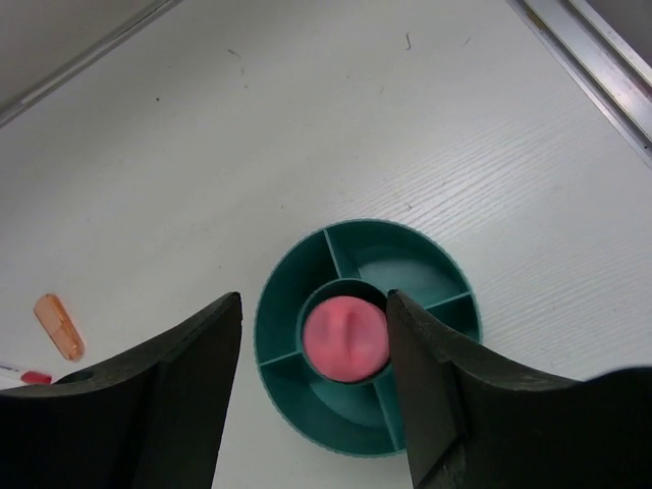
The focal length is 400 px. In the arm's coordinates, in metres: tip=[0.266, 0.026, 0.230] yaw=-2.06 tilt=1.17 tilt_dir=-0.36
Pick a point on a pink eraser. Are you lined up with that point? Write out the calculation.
Pink eraser: at (344, 330)
Going straight down, the gripper lands at: (349, 314)
Offset right in the image ≈ -0.002 m
Offset up in the image ≈ -0.008 m
Image right, in the arm's axes = (cos(yaw), sin(yaw)) = (cos(-2.06), sin(-2.06)) = (-0.470, -0.883)
Image up, in the arm's axes = (-sin(yaw), cos(yaw)) = (0.883, -0.470)
Move = offset right * image right + offset up * image up = -0.002 * (-0.470, -0.883) + (-0.008) * (0.883, -0.470) = (-0.006, 0.006) m
New position = tip + move = (0.266, 0.026) + (-0.006, 0.006) = (0.260, 0.032) m
Distance to move = sqrt((-0.006)^2 + 0.006^2) = 0.008 m
Lined up (within 0.02 m)? 0.008 < 0.02, so yes
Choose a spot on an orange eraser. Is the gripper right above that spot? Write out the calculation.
Orange eraser: at (51, 313)
Going straight down, the gripper lands at: (349, 314)
Offset right in the image ≈ -0.373 m
Offset up in the image ≈ 0.030 m
Image right, in the arm's axes = (cos(yaw), sin(yaw)) = (cos(-2.06), sin(-2.06)) = (-0.470, -0.883)
Image up, in the arm's axes = (-sin(yaw), cos(yaw)) = (0.883, -0.470)
Move = offset right * image right + offset up * image up = -0.373 * (-0.470, -0.883) + 0.030 * (0.883, -0.470) = (0.202, 0.315) m
New position = tip + move = (0.266, 0.026) + (0.202, 0.315) = (0.468, 0.341) m
Distance to move = sqrt(0.202^2 + 0.315^2) = 0.374 m
Lined up (within 0.02 m)? 0.374 >= 0.02, so no
